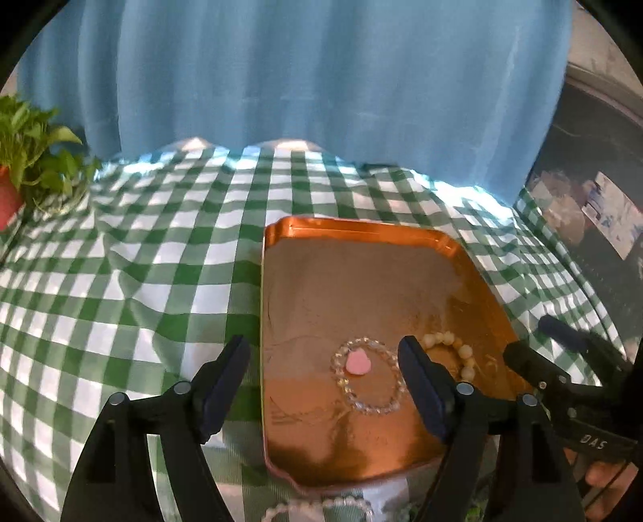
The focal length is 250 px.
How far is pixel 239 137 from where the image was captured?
0.359m

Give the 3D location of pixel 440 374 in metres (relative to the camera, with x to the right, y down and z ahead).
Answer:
(0.044, 0.038, 0.078)

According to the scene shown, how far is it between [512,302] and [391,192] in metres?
0.254

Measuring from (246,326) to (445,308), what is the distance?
19.6 cm

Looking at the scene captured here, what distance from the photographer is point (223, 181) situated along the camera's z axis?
331 millimetres

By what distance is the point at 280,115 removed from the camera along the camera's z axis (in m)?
0.377

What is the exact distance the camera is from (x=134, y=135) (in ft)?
0.961

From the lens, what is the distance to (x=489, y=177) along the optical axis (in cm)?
42.3

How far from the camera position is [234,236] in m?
0.250

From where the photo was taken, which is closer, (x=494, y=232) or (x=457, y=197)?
(x=494, y=232)

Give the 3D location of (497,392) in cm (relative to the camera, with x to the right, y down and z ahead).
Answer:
(16.7, 11.5, 17.1)

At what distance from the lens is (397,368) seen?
182mm

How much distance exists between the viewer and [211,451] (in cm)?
11.4

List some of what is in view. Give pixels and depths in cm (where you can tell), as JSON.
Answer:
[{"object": "copper tray", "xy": [362, 231], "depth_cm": 28.6}, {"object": "pink charm", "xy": [357, 363], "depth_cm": 17.6}, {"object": "blue curtain", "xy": [302, 80], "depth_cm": 33.2}, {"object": "clear-bead bracelet", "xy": [396, 402]}, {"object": "white bead strand", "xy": [322, 506]}]

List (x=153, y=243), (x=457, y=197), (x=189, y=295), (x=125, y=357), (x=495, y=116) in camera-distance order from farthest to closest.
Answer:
(x=457, y=197) > (x=495, y=116) > (x=153, y=243) > (x=189, y=295) > (x=125, y=357)

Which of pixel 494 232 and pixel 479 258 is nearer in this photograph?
pixel 479 258

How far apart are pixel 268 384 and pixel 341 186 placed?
30.5cm

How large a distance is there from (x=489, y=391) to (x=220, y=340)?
23.9 centimetres
